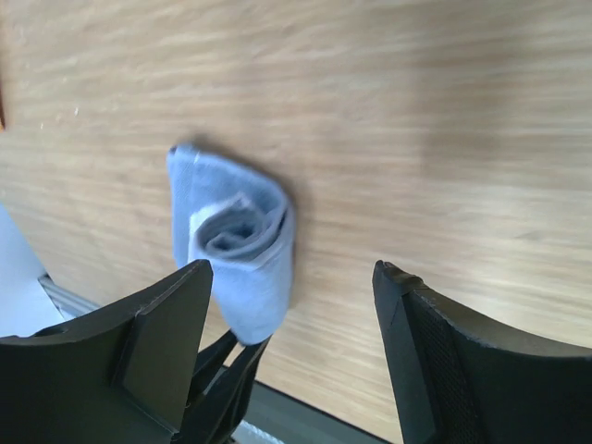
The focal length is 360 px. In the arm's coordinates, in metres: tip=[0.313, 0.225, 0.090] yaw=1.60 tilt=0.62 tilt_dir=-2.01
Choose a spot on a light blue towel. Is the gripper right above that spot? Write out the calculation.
Light blue towel: pixel (233, 215)
Where the gripper would land: (366, 187)
Offset right in the picture ~ -0.084 m
Offset up in the picture ~ -0.039 m
Picture right, in the arm's axes = (cos(yaw), sin(yaw)) = (cos(1.60), sin(1.60)) = (-0.029, 1.000)
Picture up, in the arm's axes = (-sin(yaw), cos(yaw)) = (-1.000, -0.029)
Move = offset right * picture right + offset up * picture up = -0.084 * (-0.029, 1.000) + (-0.039) * (-1.000, -0.029) = (0.041, -0.083) m
Target = tip + move = (0.313, 0.225) + (0.041, -0.083) = (0.354, 0.142) m
Length of the move = sqrt(0.041**2 + (-0.083)**2) = 0.093 m
Lined up (within 0.02 m)? 0.093 >= 0.02, so no
